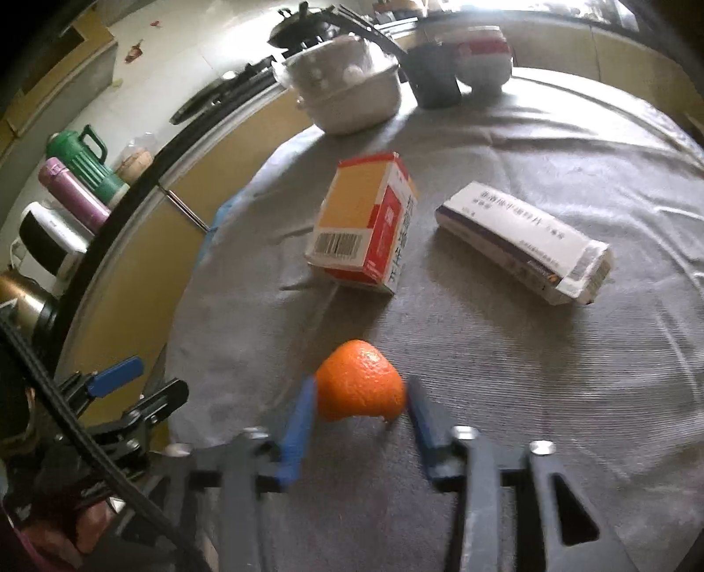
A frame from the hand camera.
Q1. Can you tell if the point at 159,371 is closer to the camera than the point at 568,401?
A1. no

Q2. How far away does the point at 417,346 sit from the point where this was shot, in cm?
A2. The depth is 15.3 cm.

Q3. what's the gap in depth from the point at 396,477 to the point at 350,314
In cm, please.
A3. The point at 350,314 is farther by 6.5 cm.

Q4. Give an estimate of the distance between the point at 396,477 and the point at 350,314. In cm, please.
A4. Close to 10.9 cm.

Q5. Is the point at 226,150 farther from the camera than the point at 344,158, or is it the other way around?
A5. The point at 226,150 is the farther one.

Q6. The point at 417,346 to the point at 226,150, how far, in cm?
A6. It comes to 56.6 cm.

